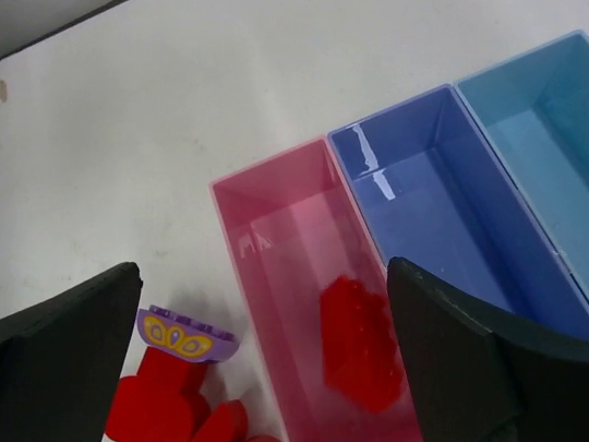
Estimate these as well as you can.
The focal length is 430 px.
Operator: Which way does the light blue tray @ column 549, row 107 travel if it's shoved outward, away from the photo's middle, right or left?
Robot: Right
Operator: If a spotlight crossed the photo starting at the left edge, would it light the light blue tray @ column 549, row 107 after or before lighting the centre?
Robot: After
